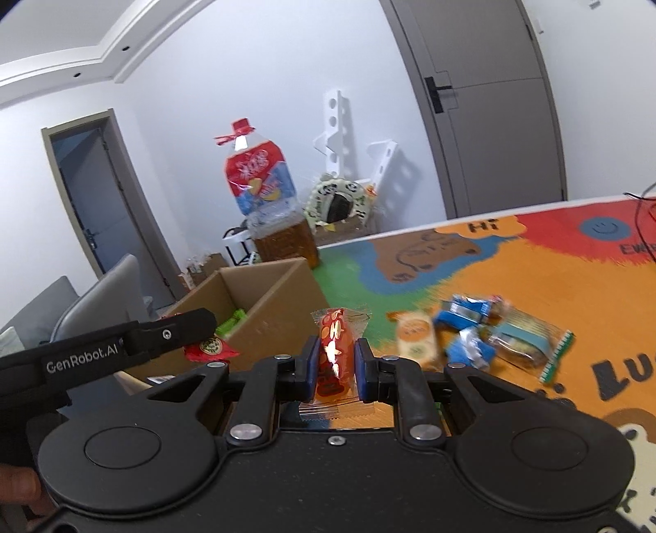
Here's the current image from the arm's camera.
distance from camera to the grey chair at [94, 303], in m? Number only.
0.412
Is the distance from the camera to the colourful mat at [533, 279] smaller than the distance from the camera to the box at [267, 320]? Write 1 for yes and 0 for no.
0
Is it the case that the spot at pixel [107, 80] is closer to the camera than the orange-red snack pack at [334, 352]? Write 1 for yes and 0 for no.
0
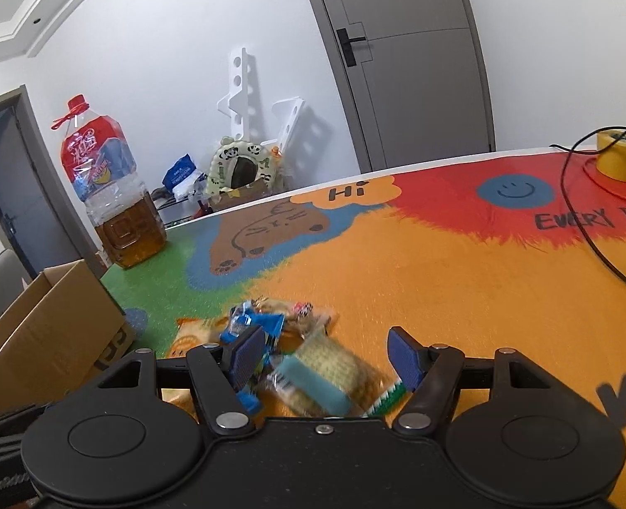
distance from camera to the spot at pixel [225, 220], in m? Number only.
0.471
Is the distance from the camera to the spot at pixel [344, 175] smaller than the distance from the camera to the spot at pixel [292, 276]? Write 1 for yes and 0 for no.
0
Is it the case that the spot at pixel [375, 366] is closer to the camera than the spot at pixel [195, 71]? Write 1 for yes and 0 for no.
1
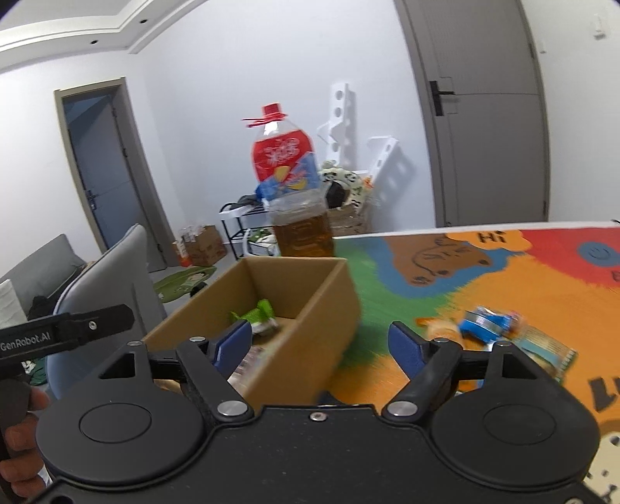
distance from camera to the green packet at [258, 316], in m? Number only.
0.347
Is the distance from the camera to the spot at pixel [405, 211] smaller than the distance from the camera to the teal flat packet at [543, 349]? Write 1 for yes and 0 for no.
0
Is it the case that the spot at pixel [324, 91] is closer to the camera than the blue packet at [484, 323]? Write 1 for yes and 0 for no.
0
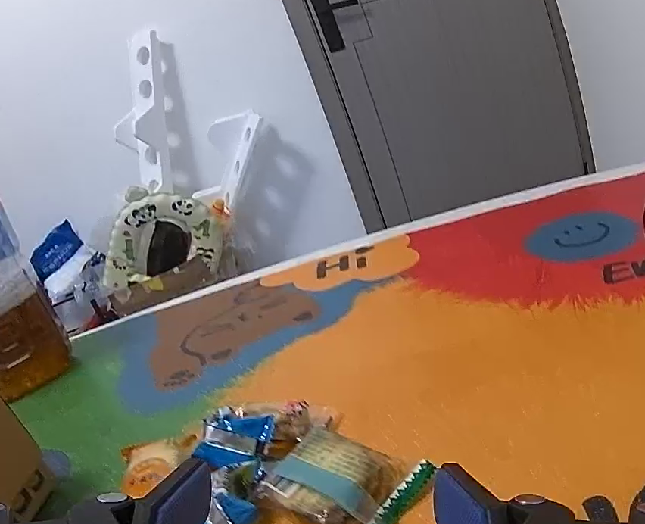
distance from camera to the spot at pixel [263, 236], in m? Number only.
2.052
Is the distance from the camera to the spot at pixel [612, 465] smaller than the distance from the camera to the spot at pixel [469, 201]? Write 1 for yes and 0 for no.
1
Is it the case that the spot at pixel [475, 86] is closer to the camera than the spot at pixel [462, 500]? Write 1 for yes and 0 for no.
0
